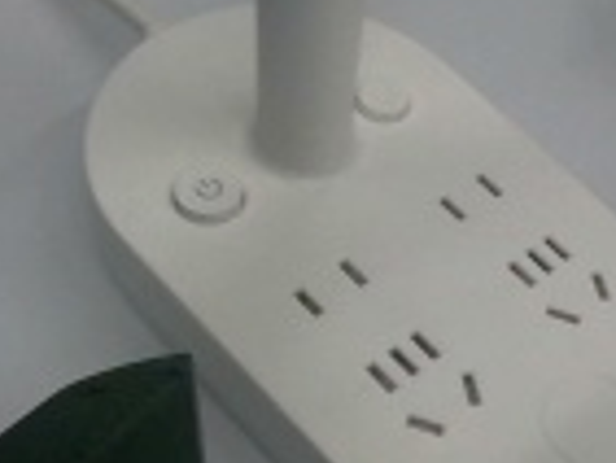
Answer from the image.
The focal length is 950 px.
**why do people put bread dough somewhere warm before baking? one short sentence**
Warmth helps the yeast work faster so the dough rises.

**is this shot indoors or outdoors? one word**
Indoors

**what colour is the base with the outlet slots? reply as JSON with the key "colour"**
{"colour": "white"}

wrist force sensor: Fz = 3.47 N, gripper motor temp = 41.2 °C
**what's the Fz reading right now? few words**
3.47 N

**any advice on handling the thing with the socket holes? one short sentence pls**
Unplug it before moving it, and keep metal and liquids away from the slots.

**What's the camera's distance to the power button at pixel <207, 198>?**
226 millimetres

